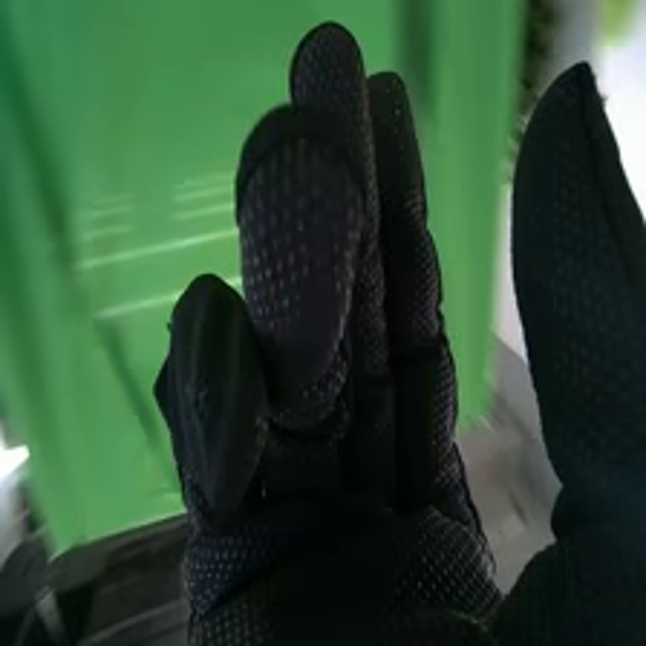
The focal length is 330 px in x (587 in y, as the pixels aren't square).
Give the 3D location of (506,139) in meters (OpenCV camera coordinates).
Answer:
(0.677, -0.383, 1.217)

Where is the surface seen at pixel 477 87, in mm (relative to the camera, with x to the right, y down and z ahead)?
(550, -477, 1178)

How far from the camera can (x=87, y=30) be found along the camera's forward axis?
3.088ft

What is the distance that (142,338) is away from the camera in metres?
1.199

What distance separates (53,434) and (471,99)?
165.6 cm

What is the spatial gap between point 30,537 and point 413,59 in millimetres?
3984

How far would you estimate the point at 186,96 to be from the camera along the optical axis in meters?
1.030

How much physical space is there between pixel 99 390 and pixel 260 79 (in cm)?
85.7

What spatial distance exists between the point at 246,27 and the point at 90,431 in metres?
0.987

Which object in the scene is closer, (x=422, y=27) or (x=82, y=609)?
(x=422, y=27)

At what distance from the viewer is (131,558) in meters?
2.901

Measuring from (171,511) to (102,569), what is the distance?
2.122 metres

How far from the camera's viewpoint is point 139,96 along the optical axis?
3.300ft

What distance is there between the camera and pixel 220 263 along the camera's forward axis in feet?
3.826

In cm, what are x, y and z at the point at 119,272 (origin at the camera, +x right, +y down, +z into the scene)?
(-71.4, -9.4, 112.0)

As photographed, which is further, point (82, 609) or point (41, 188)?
point (82, 609)

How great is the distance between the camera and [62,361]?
1120 mm

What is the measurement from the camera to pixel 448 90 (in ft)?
3.906

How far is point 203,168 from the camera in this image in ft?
3.599

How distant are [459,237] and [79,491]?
5.162 ft
